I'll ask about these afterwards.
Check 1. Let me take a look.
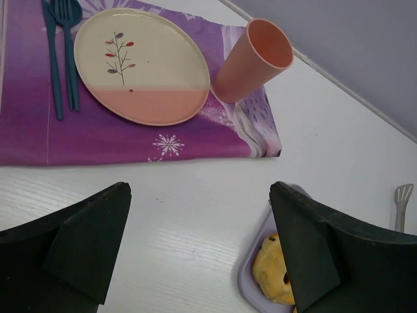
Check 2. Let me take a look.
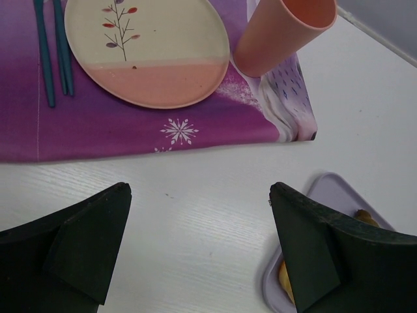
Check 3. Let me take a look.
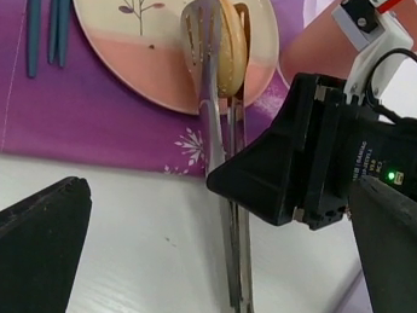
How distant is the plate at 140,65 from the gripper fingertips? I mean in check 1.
12.0 in from the fingertips.
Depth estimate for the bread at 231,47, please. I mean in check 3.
The bread at 231,47 sits about 13.8 in away.
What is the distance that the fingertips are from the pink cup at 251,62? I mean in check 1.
approx 10.5 in
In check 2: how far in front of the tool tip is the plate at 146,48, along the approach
Roughly 9.1 in ahead of the tips.
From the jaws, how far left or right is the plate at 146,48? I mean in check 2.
Close to 2.9 in to the left.
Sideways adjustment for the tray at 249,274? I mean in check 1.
Roughly 2.5 in to the right.
